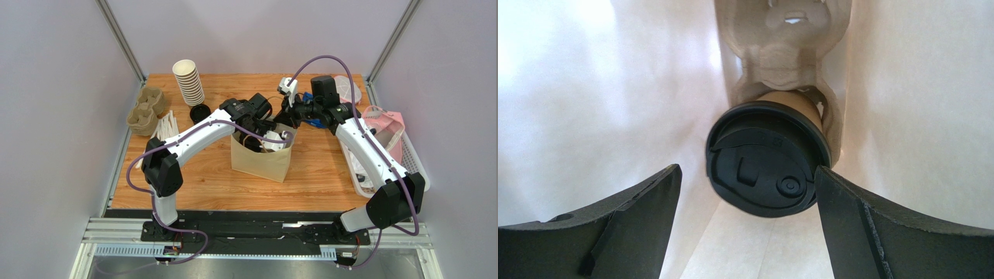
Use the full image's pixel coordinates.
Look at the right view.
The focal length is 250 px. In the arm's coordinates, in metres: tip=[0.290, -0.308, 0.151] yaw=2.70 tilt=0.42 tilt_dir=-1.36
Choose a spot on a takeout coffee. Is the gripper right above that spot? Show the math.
Takeout coffee: pixel (766, 165)
Where the gripper would land: (753, 162)
Gap right in the image ≈ 0.008 m
Gap up in the image ≈ -0.001 m
Image right, in the arm's axes = (cos(yaw), sin(yaw)) = (cos(2.70), sin(2.70)) = (-0.904, 0.427)
Image up, in the arm's axes = (-sin(yaw), cos(yaw)) = (-0.427, -0.904)
Move = gap right × image right + gap up × image up = 0.008 × (-0.904, 0.427) + (-0.001) × (-0.427, -0.904) = (-0.007, 0.004) m
Goal = tip + move = (0.290, -0.308) + (-0.007, 0.004) = (0.283, -0.304) m
Distance to move = √((-0.007)² + 0.004²) = 0.008 m
Lined up (within 0.02 m)? 0.008 < 0.02, so yes
